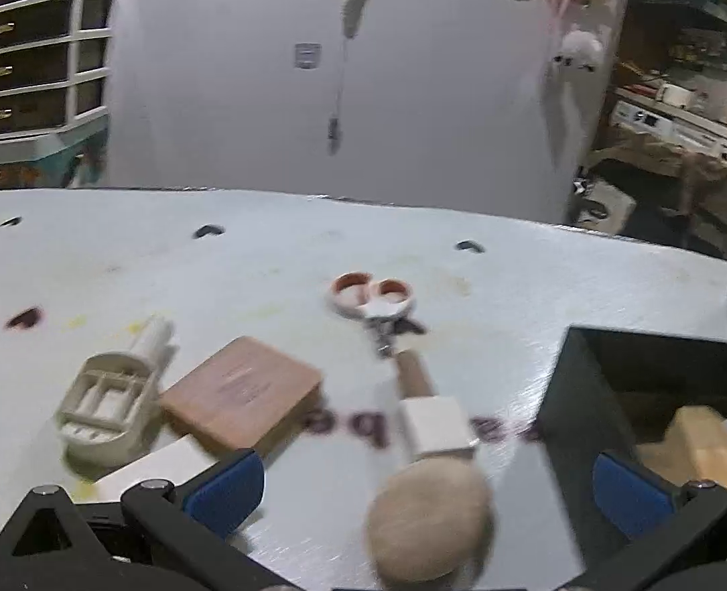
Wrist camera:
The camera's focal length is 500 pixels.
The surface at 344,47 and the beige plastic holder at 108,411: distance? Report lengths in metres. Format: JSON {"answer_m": 0.959}
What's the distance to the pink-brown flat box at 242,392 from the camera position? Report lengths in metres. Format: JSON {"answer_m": 0.258}
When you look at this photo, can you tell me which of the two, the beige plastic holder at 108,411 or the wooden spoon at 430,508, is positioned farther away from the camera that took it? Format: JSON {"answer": "beige plastic holder"}
